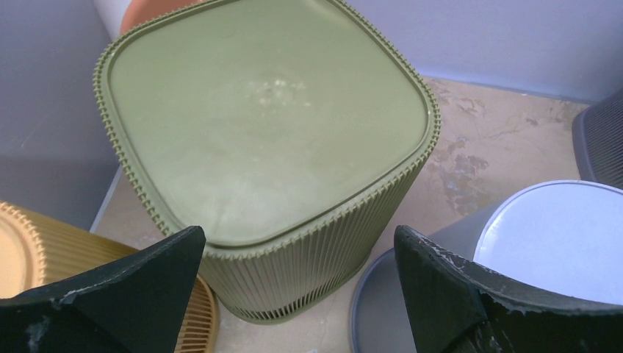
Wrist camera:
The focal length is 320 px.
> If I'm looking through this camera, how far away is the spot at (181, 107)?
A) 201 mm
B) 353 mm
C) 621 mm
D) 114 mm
A
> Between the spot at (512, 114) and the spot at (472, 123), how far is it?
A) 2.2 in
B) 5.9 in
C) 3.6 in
C
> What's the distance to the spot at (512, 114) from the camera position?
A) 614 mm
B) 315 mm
A
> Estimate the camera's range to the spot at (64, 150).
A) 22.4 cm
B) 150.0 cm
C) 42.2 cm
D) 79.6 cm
C
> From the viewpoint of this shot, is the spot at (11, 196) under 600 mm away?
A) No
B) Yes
B
